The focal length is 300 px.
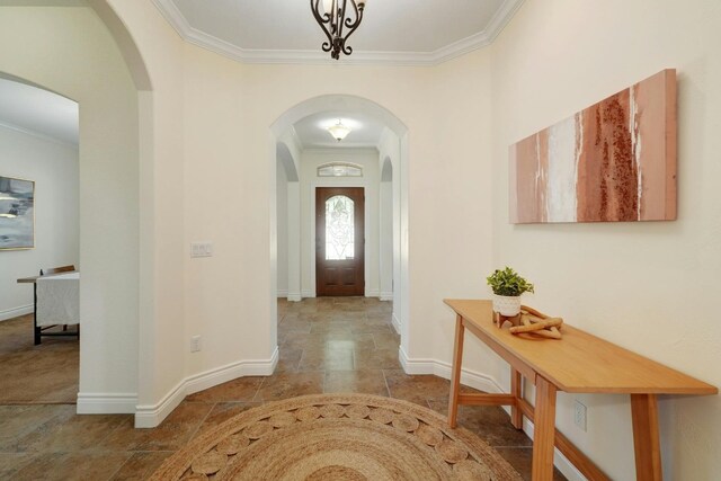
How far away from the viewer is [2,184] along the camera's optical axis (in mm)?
4562

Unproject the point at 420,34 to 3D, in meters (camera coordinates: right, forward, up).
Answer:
(0.50, 2.51, 1.71)

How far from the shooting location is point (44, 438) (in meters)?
1.95

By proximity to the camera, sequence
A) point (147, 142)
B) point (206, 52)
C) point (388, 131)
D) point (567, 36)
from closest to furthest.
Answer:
point (567, 36) < point (147, 142) < point (206, 52) < point (388, 131)

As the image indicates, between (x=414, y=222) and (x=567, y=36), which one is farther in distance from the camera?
(x=414, y=222)

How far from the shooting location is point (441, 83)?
2.77m

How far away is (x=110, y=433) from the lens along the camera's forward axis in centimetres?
201

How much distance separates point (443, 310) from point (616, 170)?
1796mm

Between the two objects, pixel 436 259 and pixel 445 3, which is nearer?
pixel 445 3

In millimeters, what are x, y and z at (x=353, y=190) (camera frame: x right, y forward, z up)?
(-152, 6285, 1031)

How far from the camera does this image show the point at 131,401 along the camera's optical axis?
2.22 meters

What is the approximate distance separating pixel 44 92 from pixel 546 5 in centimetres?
528

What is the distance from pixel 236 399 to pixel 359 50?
10.3 ft

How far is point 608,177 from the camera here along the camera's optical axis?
1.30 meters

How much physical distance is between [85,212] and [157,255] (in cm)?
67

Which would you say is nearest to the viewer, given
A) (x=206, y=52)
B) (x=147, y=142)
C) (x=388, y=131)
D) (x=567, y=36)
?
(x=567, y=36)

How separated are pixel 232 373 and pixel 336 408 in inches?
41.7

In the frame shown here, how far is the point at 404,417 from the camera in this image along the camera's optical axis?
2.14 meters

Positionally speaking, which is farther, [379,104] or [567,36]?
[379,104]

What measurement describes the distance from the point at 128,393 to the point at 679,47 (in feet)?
11.7

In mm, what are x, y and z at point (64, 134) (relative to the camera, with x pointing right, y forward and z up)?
(-5062, 5172, 1813)

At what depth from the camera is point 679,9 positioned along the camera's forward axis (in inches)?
41.8

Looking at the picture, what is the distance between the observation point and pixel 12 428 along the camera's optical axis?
6.72 ft
